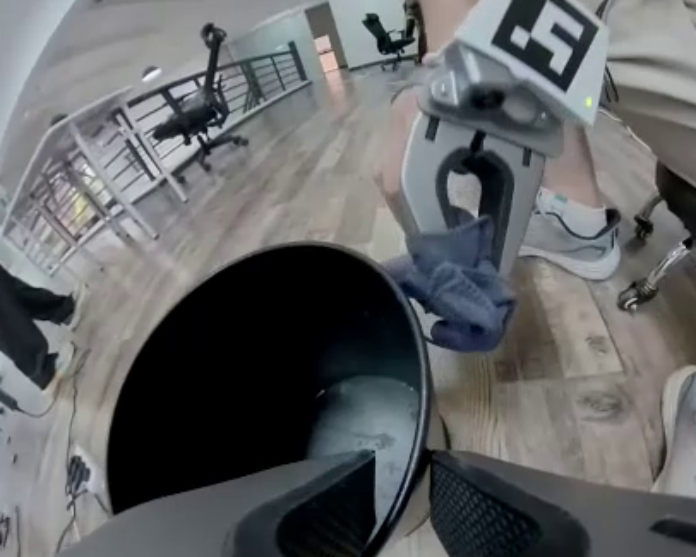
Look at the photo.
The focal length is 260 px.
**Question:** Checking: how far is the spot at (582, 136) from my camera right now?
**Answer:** Roughly 29.3 cm.

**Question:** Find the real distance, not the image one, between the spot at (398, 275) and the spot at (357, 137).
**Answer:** Roughly 126.1 cm.

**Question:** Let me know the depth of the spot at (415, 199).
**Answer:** Roughly 15.0 cm.

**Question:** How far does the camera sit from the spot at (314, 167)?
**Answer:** Roughly 110.3 cm.

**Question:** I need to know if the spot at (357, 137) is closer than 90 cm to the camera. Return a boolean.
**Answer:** False

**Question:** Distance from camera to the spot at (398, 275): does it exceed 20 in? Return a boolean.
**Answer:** False

